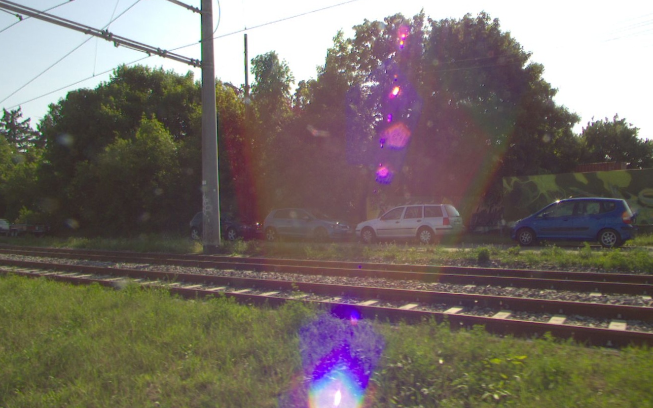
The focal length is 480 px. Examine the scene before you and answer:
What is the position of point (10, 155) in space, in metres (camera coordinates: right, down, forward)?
(-36.07, -5.28, 58.76)

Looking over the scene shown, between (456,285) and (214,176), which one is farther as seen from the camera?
(214,176)

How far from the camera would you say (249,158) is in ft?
84.5

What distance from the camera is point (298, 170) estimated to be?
23702mm

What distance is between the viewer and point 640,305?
5919 millimetres

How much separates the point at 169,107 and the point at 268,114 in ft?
51.6

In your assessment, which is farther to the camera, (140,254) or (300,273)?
(140,254)

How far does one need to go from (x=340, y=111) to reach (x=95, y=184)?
16923 millimetres

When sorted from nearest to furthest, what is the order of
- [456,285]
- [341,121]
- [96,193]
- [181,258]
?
[456,285], [181,258], [341,121], [96,193]

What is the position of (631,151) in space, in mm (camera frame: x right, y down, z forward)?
(38804, -6469, 58798)

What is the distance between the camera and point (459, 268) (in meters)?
9.80

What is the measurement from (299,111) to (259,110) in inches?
171

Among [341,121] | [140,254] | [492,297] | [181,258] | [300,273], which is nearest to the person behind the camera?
[492,297]

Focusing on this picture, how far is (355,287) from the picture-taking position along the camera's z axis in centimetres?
745

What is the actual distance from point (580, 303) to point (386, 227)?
12.3m

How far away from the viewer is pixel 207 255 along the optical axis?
47.8 ft

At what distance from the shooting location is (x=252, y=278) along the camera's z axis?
880cm

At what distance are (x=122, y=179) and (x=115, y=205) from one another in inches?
130

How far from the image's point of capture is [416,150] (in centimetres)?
3132

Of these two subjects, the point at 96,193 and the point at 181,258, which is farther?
the point at 96,193

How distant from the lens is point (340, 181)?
23314mm

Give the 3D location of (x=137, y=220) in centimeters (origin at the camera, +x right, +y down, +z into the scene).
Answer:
(-1164, 100, 3101)

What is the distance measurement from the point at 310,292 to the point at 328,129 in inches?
717
